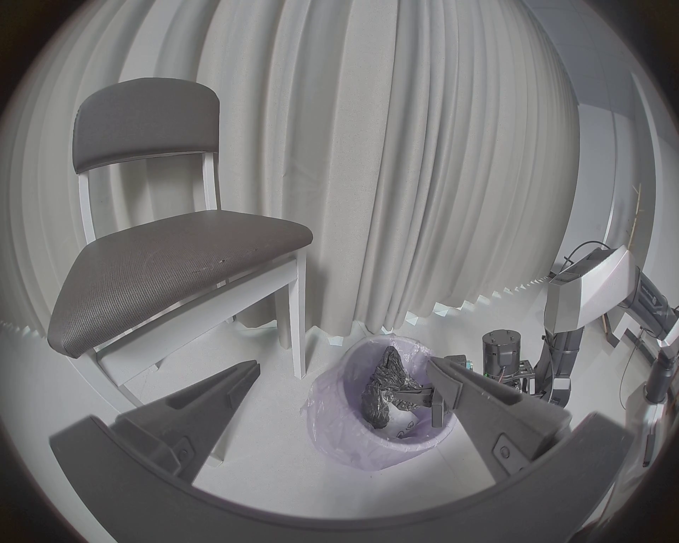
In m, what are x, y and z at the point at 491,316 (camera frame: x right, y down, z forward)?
(0.923, 0.267, 0.888)

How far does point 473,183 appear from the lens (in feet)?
1.806

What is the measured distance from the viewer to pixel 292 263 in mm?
315

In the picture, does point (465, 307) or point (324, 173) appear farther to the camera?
point (465, 307)

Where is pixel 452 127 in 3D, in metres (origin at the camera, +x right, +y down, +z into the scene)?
(0.333, -0.423, 0.390)

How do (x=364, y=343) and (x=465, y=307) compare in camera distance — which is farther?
(x=465, y=307)

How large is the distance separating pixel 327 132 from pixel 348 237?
28.3 cm

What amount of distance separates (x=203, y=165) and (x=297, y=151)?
30.8 cm

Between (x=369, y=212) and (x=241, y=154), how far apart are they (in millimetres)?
359

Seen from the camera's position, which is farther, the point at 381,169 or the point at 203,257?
the point at 381,169

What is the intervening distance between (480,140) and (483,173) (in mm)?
151

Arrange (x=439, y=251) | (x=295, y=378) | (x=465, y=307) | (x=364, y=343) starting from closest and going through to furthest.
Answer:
(x=364, y=343), (x=295, y=378), (x=439, y=251), (x=465, y=307)

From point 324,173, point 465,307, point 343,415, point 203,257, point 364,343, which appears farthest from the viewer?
point 465,307

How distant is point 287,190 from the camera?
1.214 ft

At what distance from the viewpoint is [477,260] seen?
29.73 inches

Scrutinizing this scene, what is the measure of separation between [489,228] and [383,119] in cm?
69.3

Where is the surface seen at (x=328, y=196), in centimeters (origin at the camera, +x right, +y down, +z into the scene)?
(-2.7, -20.8, 48.1)

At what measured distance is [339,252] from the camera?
528 millimetres

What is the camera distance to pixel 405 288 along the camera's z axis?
0.628m

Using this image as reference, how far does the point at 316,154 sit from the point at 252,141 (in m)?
0.167

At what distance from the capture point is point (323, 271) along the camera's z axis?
22.60 inches

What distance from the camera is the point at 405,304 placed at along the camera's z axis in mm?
656

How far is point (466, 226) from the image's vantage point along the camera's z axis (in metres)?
0.669
